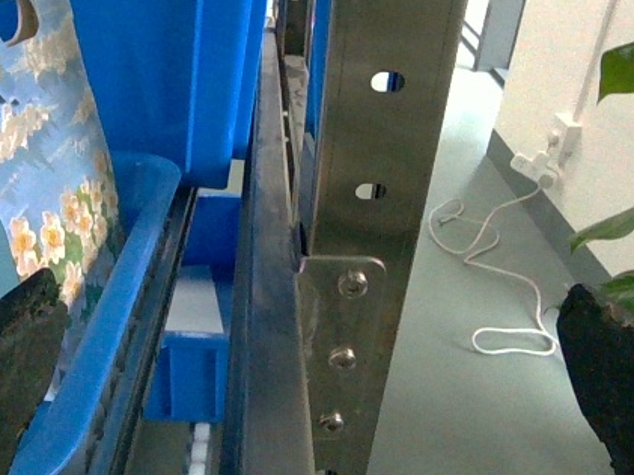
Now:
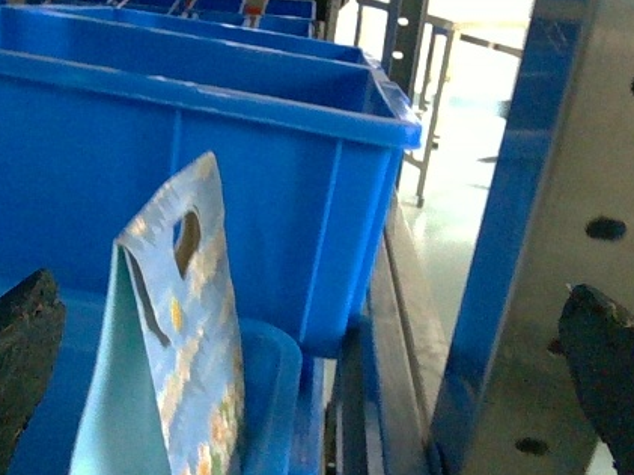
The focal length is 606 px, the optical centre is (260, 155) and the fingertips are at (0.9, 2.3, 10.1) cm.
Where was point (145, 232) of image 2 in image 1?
out of view
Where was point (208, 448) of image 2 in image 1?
[59, 221]
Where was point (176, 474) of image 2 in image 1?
[6, 219]
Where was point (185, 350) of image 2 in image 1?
[18, 118]
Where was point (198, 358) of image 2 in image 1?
[40, 135]
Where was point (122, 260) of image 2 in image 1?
out of view
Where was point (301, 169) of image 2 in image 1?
out of view
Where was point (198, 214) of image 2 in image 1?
[33, 0]
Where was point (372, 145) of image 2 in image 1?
out of view
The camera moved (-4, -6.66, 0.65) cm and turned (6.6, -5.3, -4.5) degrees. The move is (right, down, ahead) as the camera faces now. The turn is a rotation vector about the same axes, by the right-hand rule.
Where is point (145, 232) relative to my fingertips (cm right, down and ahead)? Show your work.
Match in image 1: out of view, so can't triangulate
Estimated depth ≈ 19.3 cm
Right of the camera = (x - centre x) × depth / focal length = (145 - 260) × 19.3 / 606 = -3.7 cm
Down from the camera = (y - centre y) × depth / focal length = (232 - 155) × 19.3 / 606 = 2.5 cm
From the fingertips = (right, down, depth) - fingertips = (-3.7, 2.5, 19.3) - (0.9, 2.3, 10.1) = (-4.6, 0.2, 9.2) cm
Is that point where the fingertips would close? no
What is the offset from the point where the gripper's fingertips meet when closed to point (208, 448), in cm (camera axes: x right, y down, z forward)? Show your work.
Match in image 1: (59, 221)
Lens distortion: small
Corrected for the turn = (59, 221) rotated by (-6.6, 5.3, 4.5) degrees = (109, 276)
Parallax in y = 276 - 448 = -172 px
Pixels from centre = 276 - 155 = 121 px
Depth = (focal length × move down - pixels from centre × move ahead) / parallax = (606 × (-6.66) - 121 × 0.65) / (-172) = (-4035.96 - 78.65) / (-172) = -4114.61 / (-172) = 23.9 cm
Right of the camera = (x - centre x) × depth / focal length = (208 - 260) × 23.9 / 606 = -2.1 cm
Down from the camera = (y - centre y) × depth / focal length = (448 - 155) × 23.9 / 606 = 11.6 cm
From the fingertips = (right, down, depth) - fingertips = (-2.1, 11.6, 23.9) - (0.9, 2.3, 10.1) = (-3.0, 9.3, 13.8) cm
Is that point where the fingertips would close? no
